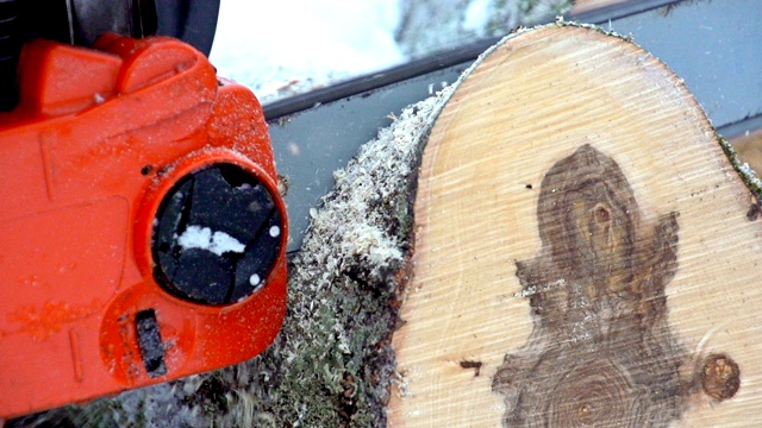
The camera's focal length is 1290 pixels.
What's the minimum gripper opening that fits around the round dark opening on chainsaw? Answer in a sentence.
A gripper closing on the round dark opening on chainsaw needs an opening of about 0.062 m.
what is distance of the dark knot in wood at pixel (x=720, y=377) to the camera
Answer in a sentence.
In camera coordinates, the dark knot in wood at pixel (x=720, y=377) has a depth of 0.639 m.
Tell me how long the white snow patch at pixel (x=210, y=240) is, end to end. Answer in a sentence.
Based on the photo, the length of the white snow patch at pixel (x=210, y=240) is estimated at 0.030 m.
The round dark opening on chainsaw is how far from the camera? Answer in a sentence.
The z-distance from the camera to the round dark opening on chainsaw is 0.565 m.
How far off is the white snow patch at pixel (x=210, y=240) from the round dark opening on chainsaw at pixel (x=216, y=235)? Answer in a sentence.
A straight line from the round dark opening on chainsaw at pixel (x=216, y=235) to the white snow patch at pixel (x=210, y=240) would be 0.003 m long.
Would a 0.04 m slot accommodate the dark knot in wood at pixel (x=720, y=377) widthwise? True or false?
True.
